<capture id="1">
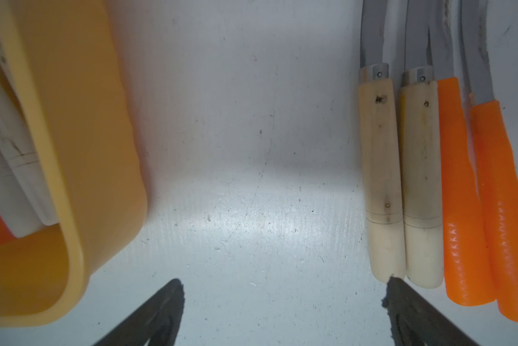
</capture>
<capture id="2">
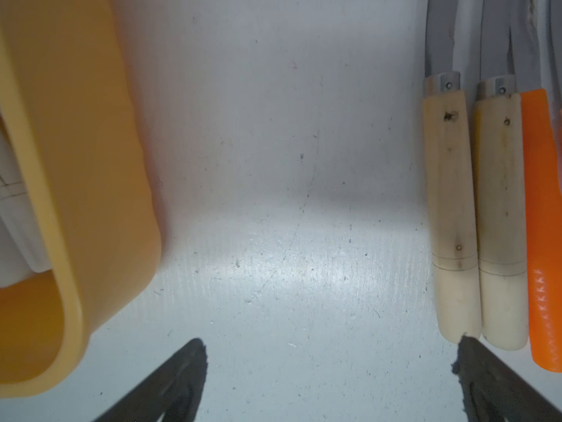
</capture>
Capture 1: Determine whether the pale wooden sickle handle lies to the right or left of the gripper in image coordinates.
right

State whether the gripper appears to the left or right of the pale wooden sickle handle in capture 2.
left

